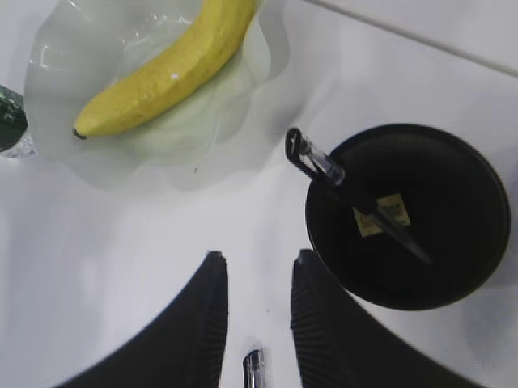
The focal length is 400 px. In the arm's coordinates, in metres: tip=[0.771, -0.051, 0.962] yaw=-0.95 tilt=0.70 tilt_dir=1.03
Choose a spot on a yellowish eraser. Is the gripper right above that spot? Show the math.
Yellowish eraser: pixel (394, 207)
Where the gripper would land: (329, 260)
Error right in the image ≈ 0.046 m
Error up in the image ≈ 0.032 m
Image right, in the arm's axes = (cos(yaw), sin(yaw)) = (cos(-0.95), sin(-0.95)) = (0.582, -0.813)
Image up, in the arm's axes = (-sin(yaw), cos(yaw)) = (0.813, 0.582)
Move = error right · image right + error up · image up = 0.046 · (0.582, -0.813) + 0.032 · (0.813, 0.582) = (0.053, -0.019) m
Target = tip + move = (0.771, -0.051) + (0.053, -0.019) = (0.824, -0.070) m
Distance to move = √(0.053² + (-0.019)²) = 0.056 m
Lined up (within 0.02 m)? 0.056 ≥ 0.02, so no
